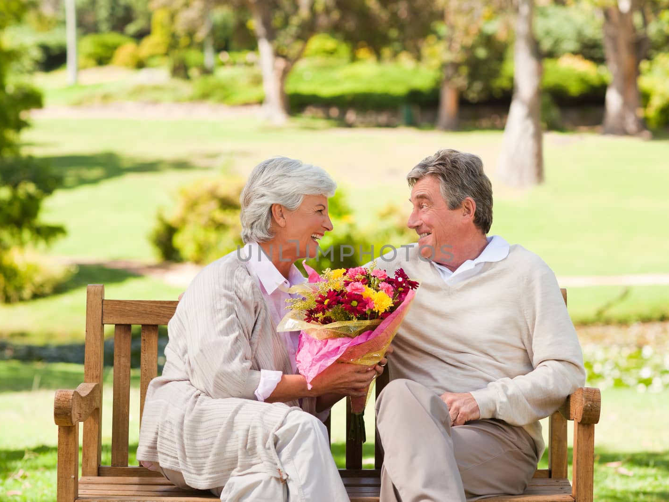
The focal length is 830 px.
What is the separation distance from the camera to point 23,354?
35.0ft

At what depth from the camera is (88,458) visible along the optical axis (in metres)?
3.19

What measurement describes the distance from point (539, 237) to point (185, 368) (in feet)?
47.7

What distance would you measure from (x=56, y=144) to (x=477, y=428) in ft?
84.6

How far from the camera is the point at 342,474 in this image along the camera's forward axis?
10.6 feet

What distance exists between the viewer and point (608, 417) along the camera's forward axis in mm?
6500

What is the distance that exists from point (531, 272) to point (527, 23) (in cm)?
1821

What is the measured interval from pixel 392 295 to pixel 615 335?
8798 mm

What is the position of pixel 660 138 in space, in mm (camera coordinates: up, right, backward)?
(3719, 10784, -27382)

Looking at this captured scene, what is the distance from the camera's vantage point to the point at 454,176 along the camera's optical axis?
3192 mm

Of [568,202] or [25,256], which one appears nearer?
[25,256]

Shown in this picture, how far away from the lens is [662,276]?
44.9 feet

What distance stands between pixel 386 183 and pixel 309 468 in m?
18.0

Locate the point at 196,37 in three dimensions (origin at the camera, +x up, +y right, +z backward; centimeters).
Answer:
(855, -552, -3334)

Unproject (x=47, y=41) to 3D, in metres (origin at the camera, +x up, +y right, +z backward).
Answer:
(10.17, -13.93, -40.53)

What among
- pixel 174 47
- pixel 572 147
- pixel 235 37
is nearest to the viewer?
pixel 572 147

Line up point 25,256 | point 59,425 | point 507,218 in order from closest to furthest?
point 59,425 → point 25,256 → point 507,218

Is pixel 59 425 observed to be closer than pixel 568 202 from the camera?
Yes

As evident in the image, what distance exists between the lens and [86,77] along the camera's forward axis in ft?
127

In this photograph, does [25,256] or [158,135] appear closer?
[25,256]

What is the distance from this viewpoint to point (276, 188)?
2997 millimetres

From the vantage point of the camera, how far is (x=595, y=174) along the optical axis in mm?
22392

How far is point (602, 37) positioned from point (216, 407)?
31298 mm
